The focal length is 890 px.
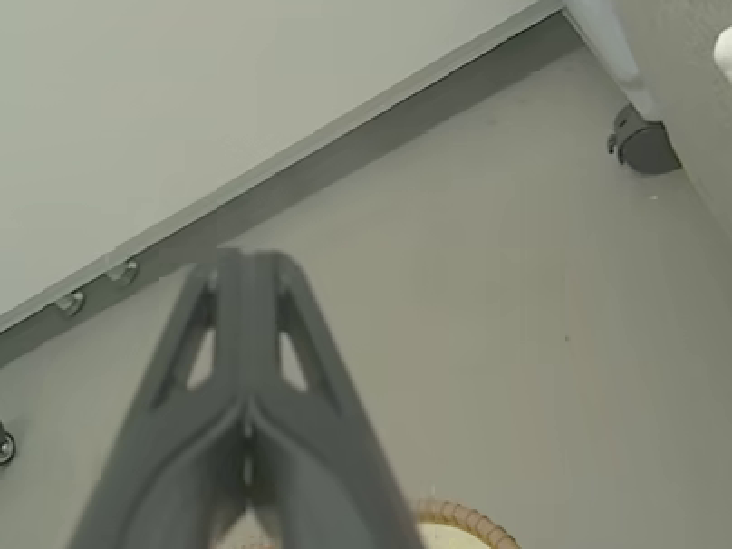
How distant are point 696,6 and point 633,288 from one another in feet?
1.091

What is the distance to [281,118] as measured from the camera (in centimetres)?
88.1

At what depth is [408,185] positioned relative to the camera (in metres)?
0.899

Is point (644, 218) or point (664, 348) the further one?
point (644, 218)

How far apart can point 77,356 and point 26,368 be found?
0.092 meters

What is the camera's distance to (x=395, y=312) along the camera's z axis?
80.1cm

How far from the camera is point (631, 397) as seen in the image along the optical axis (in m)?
0.644

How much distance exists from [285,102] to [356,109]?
0.232 feet

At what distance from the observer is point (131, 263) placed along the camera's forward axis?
1053mm

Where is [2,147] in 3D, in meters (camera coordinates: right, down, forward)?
(-0.366, -0.127, 0.853)

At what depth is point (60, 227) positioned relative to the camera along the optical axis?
932mm

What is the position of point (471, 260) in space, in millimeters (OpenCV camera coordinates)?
(88, -13, 793)

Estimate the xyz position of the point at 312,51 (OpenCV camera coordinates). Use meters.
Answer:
(-0.050, -0.211, 0.835)

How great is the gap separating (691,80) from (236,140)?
54.7 cm

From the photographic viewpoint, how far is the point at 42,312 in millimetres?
1117

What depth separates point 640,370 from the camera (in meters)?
0.653

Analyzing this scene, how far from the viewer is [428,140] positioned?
0.923m

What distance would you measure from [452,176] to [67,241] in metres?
0.418

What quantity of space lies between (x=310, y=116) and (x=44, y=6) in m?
0.279
